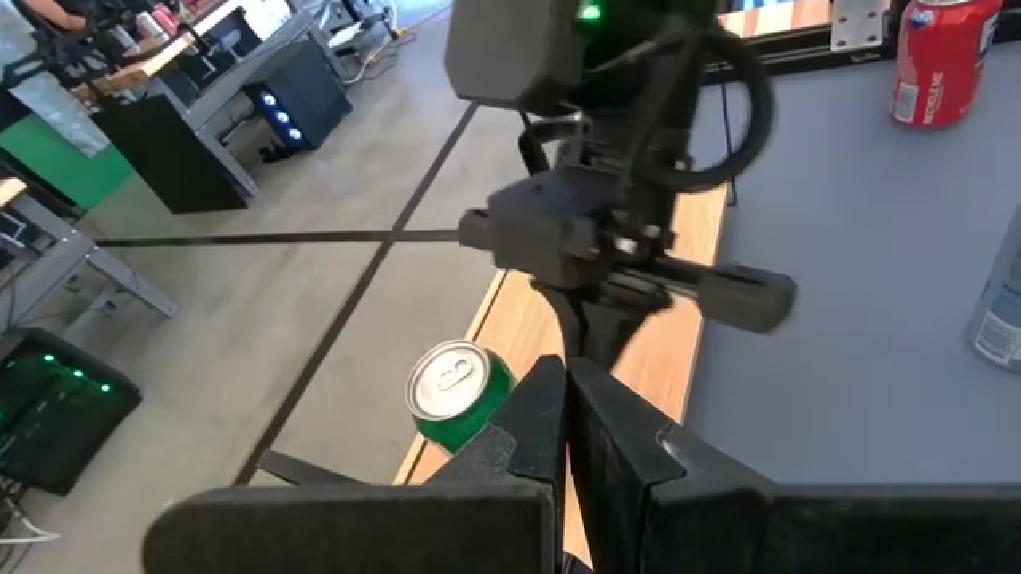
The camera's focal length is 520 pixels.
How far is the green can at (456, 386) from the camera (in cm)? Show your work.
Real size ≈ 6.4 cm
Opposite edges: (420, 431), (486, 351)
Size in the image = sqrt((486 - 420)^2 + (431 - 351)^2) = 104 px
Depth = focal length * real size / size in the image = 520 * 6.4 / 104 = 32.0 cm
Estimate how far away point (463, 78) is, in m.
0.208
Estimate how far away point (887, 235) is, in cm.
44.5
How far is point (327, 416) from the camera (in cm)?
165.3
